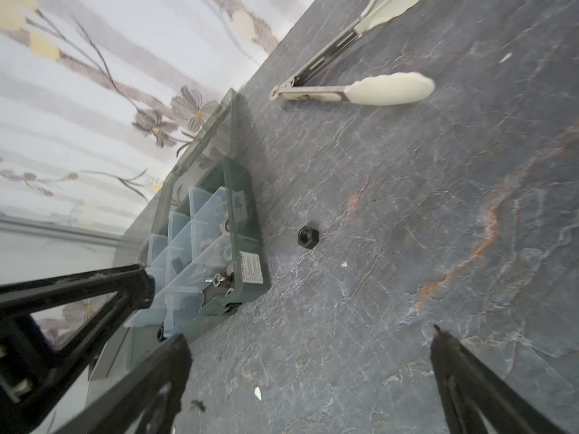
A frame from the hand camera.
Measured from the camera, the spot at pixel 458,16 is 20.4 centimetres away.
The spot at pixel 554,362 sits 12.3 centimetres from the camera.
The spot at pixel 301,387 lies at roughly 23.5 centimetres from the camera.
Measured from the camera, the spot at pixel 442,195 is 18.2 centimetres away.
